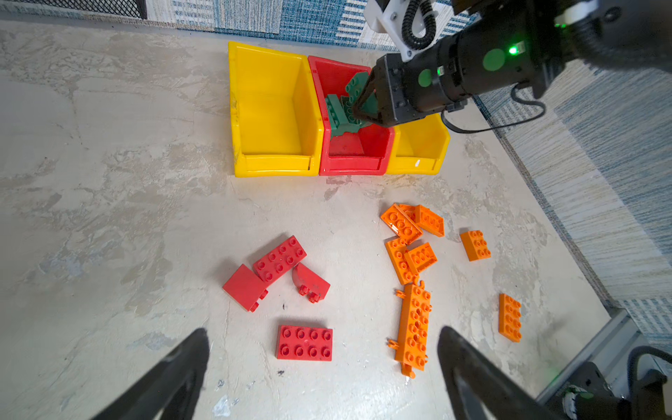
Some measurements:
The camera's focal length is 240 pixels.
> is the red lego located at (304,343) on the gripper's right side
No.
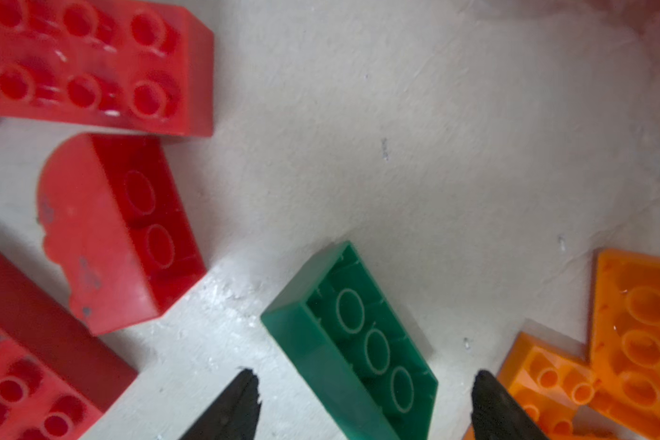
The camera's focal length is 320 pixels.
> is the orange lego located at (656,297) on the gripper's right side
Yes.
